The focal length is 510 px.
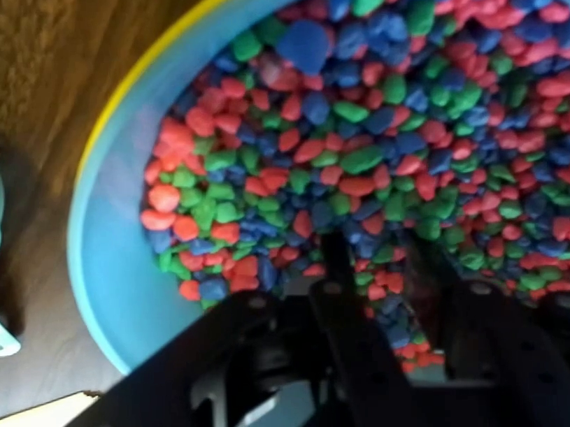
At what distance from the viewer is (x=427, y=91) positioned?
0.14 meters

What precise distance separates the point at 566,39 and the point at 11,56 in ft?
0.52

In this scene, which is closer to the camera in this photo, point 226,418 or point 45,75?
point 226,418

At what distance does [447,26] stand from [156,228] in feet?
0.30

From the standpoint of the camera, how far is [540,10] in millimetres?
123

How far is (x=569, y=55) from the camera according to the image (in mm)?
134

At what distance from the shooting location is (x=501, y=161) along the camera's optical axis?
0.15 metres

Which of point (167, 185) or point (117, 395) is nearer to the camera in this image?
point (117, 395)

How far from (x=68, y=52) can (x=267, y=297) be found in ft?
0.34

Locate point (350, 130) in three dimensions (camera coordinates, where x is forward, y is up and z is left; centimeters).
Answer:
(13.5, 2.2, -1.7)

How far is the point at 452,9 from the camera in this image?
0.394 feet

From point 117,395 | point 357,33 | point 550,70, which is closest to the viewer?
point 117,395

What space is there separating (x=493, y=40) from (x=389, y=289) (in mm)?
88

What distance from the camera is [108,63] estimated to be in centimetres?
16.5

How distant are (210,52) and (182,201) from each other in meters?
0.05

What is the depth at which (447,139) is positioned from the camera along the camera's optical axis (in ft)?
0.47

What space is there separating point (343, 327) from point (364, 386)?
0.02 meters

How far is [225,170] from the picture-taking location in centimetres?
14.0

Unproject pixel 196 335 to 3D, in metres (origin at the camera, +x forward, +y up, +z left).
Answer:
(0.107, -0.026, 0.019)

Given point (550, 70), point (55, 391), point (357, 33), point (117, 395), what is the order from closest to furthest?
point (117, 395) → point (357, 33) → point (550, 70) → point (55, 391)

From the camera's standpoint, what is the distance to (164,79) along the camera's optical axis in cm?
9.9

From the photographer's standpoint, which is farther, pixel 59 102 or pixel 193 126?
pixel 59 102

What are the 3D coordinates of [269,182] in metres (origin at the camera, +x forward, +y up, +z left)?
(0.142, 0.009, 0.004)
